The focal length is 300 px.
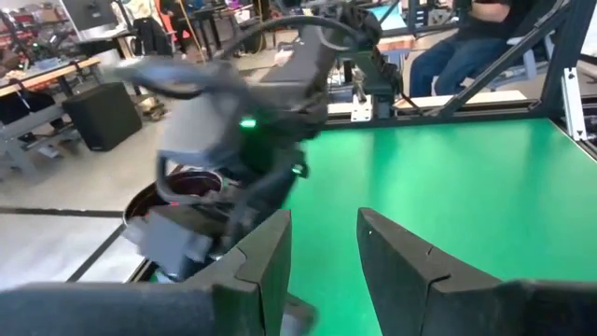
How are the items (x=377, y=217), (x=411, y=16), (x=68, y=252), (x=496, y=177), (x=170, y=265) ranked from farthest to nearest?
1. (x=68, y=252)
2. (x=411, y=16)
3. (x=496, y=177)
4. (x=170, y=265)
5. (x=377, y=217)

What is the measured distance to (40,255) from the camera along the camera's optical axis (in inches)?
76.88

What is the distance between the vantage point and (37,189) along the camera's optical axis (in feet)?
9.022

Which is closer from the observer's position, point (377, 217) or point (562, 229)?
point (377, 217)

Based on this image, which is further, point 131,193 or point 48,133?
point 48,133

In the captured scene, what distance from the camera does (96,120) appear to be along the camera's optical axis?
308.8 cm

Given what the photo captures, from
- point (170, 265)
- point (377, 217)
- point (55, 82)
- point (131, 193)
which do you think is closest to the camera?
point (377, 217)

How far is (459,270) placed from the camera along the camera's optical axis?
63 mm

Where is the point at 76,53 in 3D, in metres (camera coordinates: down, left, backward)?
(-1.328, 2.541, -3.394)

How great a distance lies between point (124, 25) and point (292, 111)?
15.034 feet

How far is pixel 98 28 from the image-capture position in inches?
137.79

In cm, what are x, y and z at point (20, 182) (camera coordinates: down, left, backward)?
(11.6, 272.6, -291.4)

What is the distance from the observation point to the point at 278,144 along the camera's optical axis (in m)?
0.258

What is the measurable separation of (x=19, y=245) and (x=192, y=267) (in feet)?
8.859

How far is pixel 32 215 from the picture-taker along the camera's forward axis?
239.2 centimetres

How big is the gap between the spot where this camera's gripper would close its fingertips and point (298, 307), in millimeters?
137

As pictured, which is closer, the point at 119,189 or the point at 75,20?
the point at 119,189

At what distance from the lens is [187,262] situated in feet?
0.653

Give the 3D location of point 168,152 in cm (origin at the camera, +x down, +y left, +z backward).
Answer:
(-1.2, 8.9, -20.2)

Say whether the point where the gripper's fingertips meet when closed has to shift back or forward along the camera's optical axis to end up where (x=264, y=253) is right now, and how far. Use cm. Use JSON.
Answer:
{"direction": "back", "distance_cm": 3.9}

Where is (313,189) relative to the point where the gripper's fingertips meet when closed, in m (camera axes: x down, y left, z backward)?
(0.017, -0.016, -0.487)

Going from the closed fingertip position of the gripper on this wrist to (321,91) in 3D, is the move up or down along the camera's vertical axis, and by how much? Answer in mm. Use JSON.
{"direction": "up", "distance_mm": 101}

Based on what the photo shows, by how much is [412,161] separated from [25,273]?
2.342 meters

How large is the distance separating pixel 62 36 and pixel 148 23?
3.915 feet

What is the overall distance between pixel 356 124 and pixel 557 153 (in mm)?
410

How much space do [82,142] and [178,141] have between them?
424.2 cm

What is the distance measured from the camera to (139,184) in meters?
2.538
